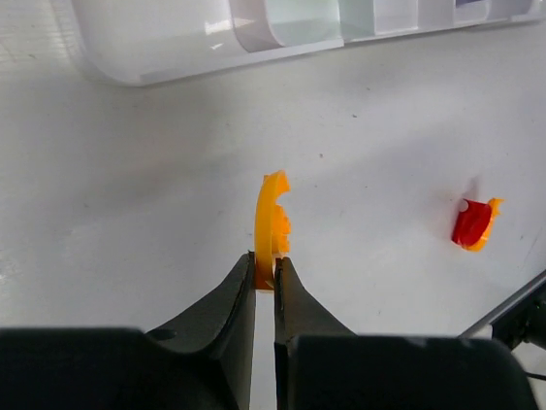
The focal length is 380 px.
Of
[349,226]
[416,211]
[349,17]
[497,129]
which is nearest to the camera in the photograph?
[349,17]

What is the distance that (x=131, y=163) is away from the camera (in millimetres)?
210

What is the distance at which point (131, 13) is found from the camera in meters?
0.19

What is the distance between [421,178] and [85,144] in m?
0.28

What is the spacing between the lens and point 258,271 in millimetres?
122

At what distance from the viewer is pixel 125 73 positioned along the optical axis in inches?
7.75

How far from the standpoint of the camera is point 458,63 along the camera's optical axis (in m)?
0.34

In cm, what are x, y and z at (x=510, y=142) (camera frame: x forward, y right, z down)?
(42.4, 27.0, -7.1)

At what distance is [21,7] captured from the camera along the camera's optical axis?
0.17 meters

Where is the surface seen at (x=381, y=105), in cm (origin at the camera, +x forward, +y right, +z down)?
(30.1, 8.6, -7.9)

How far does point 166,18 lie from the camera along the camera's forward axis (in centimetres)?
20.1

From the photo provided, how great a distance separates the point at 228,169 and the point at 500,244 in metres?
0.40

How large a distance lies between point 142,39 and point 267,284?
15.3 centimetres

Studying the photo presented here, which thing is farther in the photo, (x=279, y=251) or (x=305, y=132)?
(x=305, y=132)

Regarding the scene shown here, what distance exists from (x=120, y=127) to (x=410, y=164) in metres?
0.24

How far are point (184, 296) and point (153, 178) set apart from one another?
8.1cm

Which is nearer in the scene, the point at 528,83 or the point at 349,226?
the point at 349,226

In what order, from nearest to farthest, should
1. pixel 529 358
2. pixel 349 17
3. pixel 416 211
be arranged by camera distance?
pixel 349 17, pixel 416 211, pixel 529 358

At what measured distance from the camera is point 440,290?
0.42 metres

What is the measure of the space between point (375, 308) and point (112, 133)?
27.9cm

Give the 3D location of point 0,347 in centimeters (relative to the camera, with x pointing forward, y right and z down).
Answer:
(3.3, -2.4, 1.2)

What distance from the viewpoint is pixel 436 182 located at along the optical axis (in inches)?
14.41

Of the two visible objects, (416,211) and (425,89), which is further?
(416,211)
